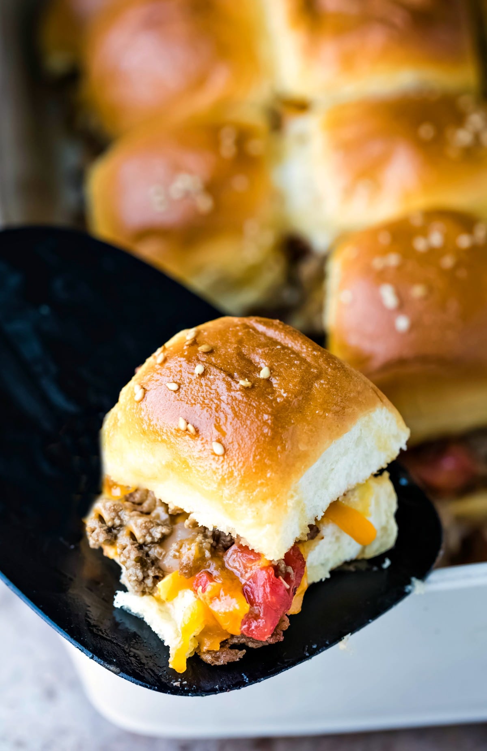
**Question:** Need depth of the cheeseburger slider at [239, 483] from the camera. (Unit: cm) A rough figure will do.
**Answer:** 21 centimeters

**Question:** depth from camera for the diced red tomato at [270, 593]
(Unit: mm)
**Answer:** 209 millimeters

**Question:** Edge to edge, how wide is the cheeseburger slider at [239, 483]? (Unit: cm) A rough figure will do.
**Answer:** 6 centimeters

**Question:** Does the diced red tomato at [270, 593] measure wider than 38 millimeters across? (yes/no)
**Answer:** No

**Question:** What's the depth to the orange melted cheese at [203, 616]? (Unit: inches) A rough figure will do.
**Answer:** 8 inches

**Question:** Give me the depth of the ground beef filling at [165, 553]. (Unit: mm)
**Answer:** 223 millimeters

